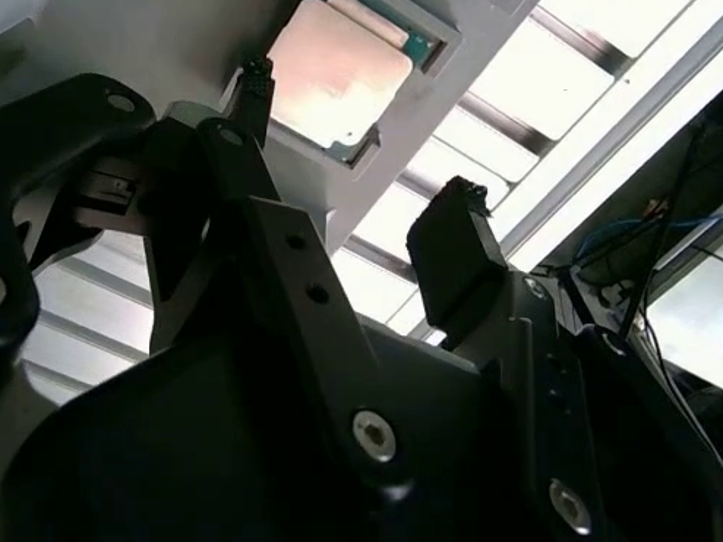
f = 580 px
Would the cpu go between two walls 1 inch apart? Return a boolean.
Answer: false
